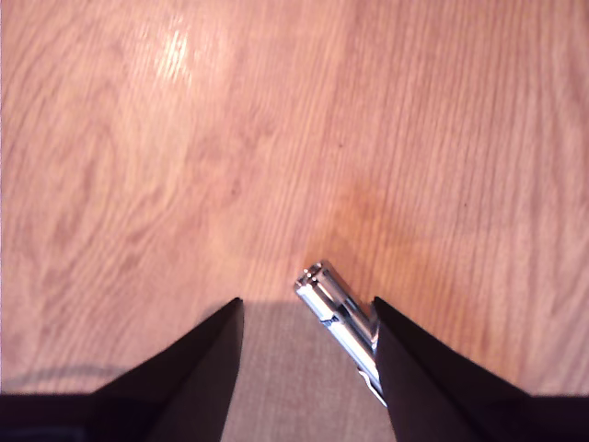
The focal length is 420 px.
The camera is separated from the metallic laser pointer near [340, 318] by 14.8 centimetres.
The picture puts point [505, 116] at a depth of 16.6 centimetres.
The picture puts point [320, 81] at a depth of 15.6 centimetres.
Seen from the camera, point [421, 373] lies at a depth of 9.1 centimetres.
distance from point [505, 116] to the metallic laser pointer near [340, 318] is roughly 10.2 centimetres
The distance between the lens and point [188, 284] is 15.7 centimetres.
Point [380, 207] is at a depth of 16.3 centimetres.
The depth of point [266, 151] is 15.6 centimetres.
